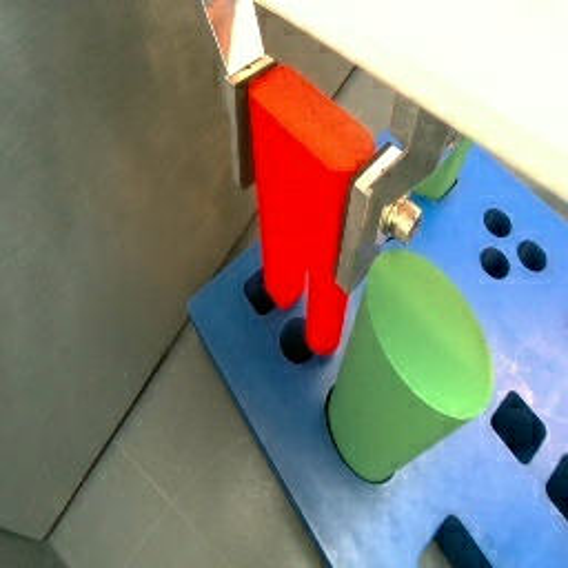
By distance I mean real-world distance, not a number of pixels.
Q: distance between pixel (347, 356) and pixel (38, 103)? A rough figure will do. 204 mm or so.
Out of pixel (67, 309) and pixel (347, 356), which one is the farther away? My answer is pixel (67, 309).
Is the camera closer to pixel (522, 495) than to pixel (513, 413)? True or false? true
Which is closest to the camera between pixel (38, 103) and pixel (242, 245)? Pixel (38, 103).
How far from the camera would you say pixel (431, 531) is? A rough figure will do. About 168 mm from the camera.
If I drew a straight line from pixel (431, 531) to pixel (522, 495), how long would it be? A rough figure will do. The distance is about 49 mm.
